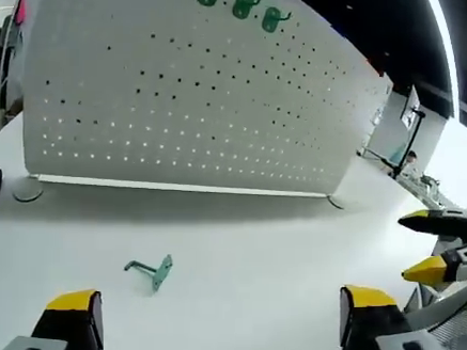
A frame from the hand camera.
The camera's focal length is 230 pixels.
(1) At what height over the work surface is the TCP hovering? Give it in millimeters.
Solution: 107
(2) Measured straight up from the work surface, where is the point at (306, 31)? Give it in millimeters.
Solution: 331
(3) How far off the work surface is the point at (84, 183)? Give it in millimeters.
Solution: 0
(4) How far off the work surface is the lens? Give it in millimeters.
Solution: 208
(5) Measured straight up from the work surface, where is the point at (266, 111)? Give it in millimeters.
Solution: 168
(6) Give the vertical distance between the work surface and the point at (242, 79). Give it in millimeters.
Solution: 205
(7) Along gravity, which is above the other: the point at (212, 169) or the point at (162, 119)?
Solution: point at (162, 119)
